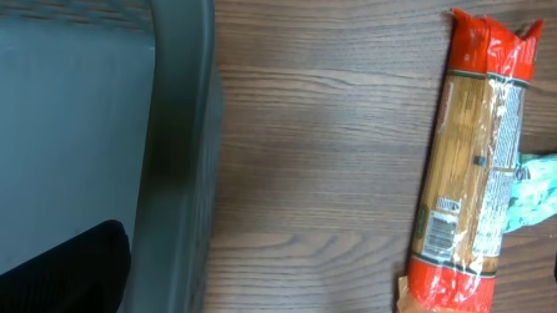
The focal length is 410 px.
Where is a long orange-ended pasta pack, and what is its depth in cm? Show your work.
Pixel: (447, 284)
Opposite edges: (429, 163), (512, 179)
Size in pixels = sqrt((512 - 429)^2 + (179 - 163)^2) = 85 px
Actual size ≈ 7.6 cm
Distance from the camera = focal length * actual size / size in pixels = 410 * 7.6 / 85 = 36.7 cm
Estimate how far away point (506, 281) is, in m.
0.42
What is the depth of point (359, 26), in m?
0.40
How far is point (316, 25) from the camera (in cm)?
39.6
